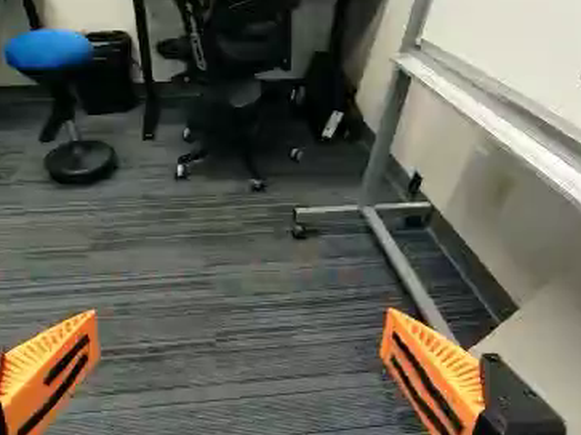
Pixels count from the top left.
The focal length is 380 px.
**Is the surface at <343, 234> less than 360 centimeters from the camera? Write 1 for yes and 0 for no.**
1

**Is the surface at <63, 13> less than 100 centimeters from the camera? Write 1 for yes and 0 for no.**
0

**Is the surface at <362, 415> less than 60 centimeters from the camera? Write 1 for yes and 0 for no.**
0

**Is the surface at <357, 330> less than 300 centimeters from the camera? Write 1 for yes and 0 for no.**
1

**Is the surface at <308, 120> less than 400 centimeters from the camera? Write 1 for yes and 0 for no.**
1

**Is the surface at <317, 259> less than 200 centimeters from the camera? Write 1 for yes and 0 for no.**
1

